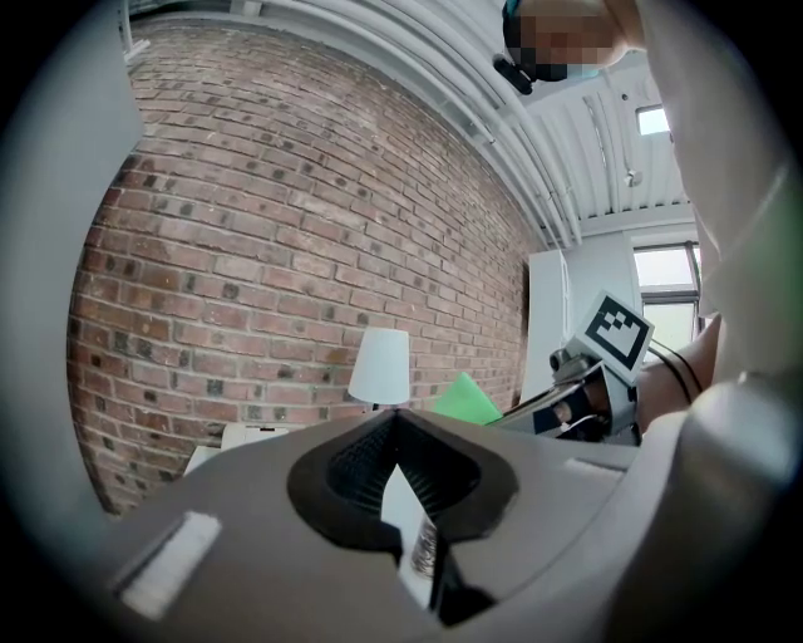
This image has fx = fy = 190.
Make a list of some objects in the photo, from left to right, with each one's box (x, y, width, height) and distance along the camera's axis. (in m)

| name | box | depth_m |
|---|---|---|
| white table lamp | [348, 328, 62, 79] | 0.423 |
| white cabinet | [522, 250, 51, 152] | 1.179 |

